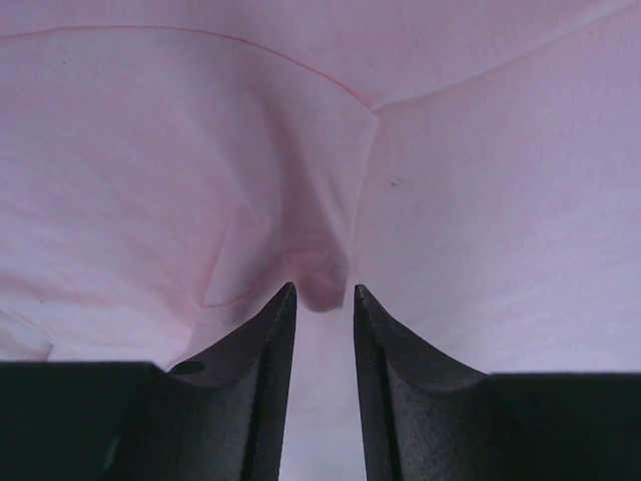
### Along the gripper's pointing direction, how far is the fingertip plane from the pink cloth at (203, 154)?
0.025 m.

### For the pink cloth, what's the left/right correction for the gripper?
Left 0.040 m.

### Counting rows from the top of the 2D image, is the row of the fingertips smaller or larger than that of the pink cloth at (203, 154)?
Larger.

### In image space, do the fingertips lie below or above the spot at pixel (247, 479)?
Above.

